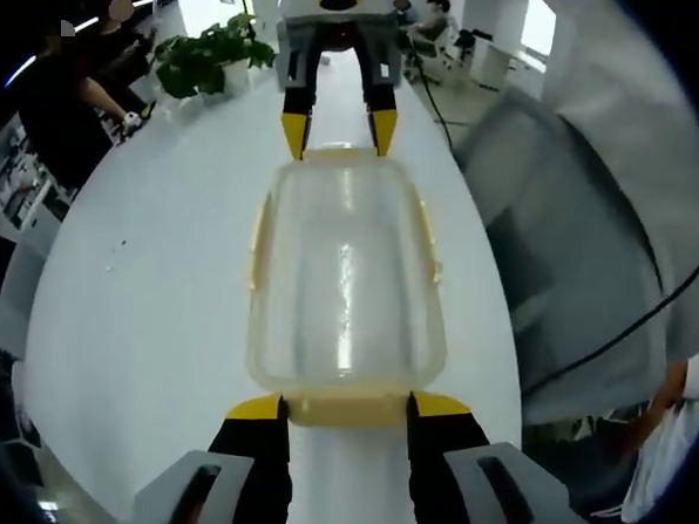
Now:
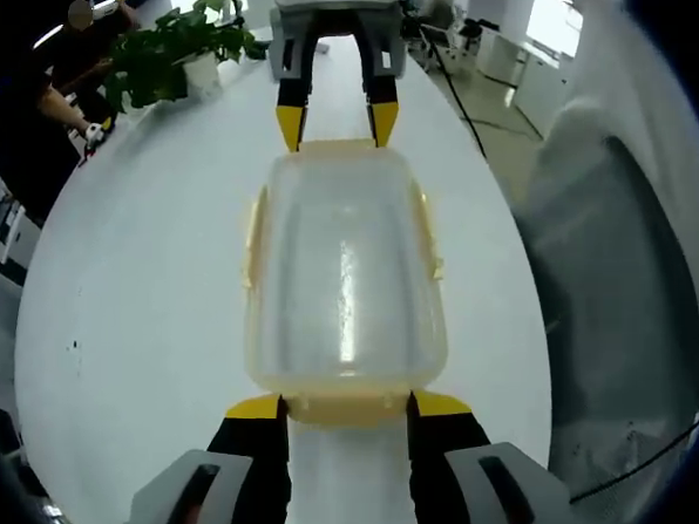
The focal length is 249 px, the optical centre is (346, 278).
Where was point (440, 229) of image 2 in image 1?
[395, 154]
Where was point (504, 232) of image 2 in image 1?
[442, 157]
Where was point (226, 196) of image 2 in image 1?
[264, 144]
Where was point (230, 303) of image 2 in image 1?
[266, 187]
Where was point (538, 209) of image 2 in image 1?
[467, 142]
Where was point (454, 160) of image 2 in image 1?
[411, 124]
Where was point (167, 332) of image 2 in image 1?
[218, 208]
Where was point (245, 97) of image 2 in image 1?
[271, 94]
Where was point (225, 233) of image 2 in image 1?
[264, 159]
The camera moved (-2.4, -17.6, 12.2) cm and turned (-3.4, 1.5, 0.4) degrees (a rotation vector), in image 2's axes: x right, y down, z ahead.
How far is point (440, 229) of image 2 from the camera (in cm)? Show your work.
In image 1: (395, 154)
Lens distortion: too large to triangulate
Depth ≈ 23.3 cm
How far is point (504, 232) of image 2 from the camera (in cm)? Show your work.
In image 1: (442, 157)
Lens distortion: too large to triangulate
Depth ≈ 23.2 cm
